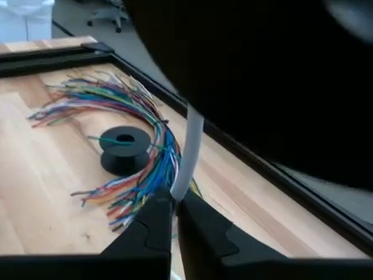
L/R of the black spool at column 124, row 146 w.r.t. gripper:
left
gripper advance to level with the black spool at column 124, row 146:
0.228 meters
